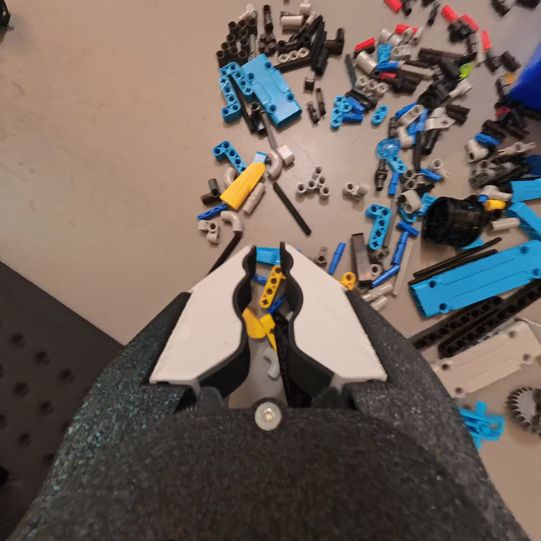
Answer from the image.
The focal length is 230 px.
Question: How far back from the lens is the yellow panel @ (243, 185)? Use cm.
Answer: 16.8 centimeters.

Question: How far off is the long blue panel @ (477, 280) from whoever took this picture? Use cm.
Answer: 15.2 centimeters.

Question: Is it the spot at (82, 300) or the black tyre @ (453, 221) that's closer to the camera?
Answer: The black tyre @ (453, 221).

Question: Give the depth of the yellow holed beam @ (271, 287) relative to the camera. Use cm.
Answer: 16.0 centimeters.

